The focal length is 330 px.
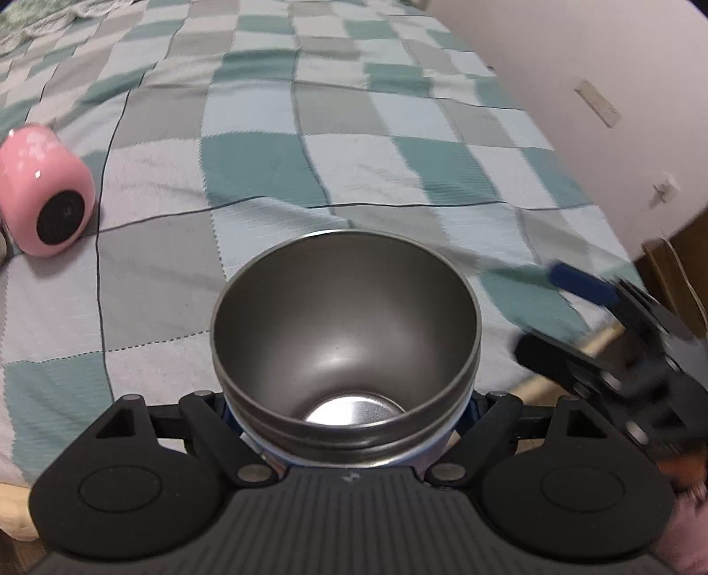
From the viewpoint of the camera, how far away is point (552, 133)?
1.20 metres

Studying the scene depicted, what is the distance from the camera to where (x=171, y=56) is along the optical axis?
30.9cm

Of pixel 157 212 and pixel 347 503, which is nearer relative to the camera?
pixel 347 503

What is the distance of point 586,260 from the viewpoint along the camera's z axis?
324 millimetres

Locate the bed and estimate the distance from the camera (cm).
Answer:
[398, 145], 32.4 cm

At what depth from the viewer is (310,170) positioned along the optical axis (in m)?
0.28

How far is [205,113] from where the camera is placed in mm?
280

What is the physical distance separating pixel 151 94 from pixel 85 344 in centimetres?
28.3

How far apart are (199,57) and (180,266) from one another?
32.7 centimetres

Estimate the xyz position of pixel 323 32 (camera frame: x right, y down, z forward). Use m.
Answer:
(-0.053, -0.440, 0.426)

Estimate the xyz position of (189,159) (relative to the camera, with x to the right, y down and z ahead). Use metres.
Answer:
(-0.144, -0.118, 0.245)

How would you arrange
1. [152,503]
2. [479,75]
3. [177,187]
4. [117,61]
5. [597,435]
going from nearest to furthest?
[152,503] → [597,435] → [177,187] → [117,61] → [479,75]

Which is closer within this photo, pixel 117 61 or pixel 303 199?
pixel 303 199

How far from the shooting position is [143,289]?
0.630 ft

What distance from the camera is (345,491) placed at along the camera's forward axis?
0.06 m

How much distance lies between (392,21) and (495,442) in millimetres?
753

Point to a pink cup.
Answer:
(44, 203)

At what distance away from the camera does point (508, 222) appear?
1.011 feet

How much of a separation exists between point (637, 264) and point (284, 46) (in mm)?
1410
